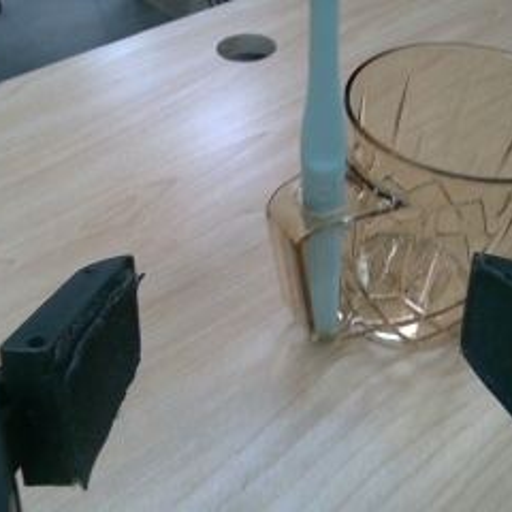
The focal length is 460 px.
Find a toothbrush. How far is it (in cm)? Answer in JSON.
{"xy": [325, 146], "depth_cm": 12.0}
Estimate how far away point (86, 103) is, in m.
0.34
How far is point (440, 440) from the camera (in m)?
0.18
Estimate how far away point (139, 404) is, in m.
0.19
